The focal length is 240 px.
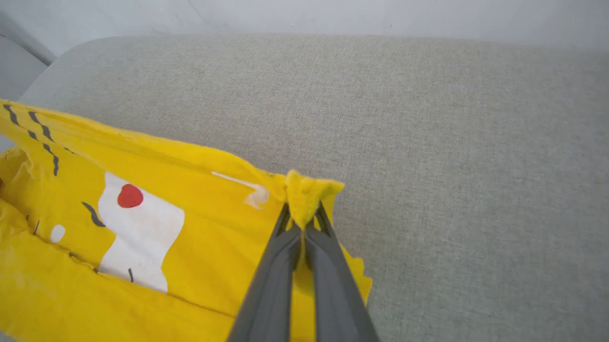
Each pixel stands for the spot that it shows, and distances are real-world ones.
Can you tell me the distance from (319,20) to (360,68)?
0.802ft

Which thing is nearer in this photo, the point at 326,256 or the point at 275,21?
the point at 326,256

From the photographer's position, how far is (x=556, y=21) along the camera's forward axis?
0.316 meters

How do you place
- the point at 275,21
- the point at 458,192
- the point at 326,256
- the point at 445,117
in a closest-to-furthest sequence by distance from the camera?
the point at 326,256 → the point at 458,192 → the point at 445,117 → the point at 275,21

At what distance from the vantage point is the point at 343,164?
0.639 ft

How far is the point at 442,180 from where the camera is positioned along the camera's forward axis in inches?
6.93

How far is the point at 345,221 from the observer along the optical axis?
172 millimetres

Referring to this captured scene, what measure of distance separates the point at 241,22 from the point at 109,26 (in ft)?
1.349

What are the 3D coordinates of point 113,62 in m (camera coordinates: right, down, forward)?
(-0.282, -0.161, 0.339)

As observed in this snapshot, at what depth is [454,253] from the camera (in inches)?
5.93

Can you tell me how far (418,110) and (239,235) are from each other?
0.188 metres

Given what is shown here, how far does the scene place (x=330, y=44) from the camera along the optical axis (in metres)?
0.288

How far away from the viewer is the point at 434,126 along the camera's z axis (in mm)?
202

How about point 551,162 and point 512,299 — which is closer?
point 512,299

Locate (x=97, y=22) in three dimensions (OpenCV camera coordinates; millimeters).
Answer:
(-545, -394, 592)

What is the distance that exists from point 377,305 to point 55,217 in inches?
11.78

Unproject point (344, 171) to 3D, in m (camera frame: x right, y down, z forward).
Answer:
(0.034, 0.001, 0.191)

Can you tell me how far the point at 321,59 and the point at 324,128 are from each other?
108mm

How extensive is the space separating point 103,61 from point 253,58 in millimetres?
252

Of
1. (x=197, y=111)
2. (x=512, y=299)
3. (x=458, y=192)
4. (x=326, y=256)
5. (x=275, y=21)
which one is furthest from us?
(x=275, y=21)

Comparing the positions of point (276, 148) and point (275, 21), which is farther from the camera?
point (275, 21)

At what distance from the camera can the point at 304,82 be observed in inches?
9.96

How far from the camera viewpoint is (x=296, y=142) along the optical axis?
0.213 metres
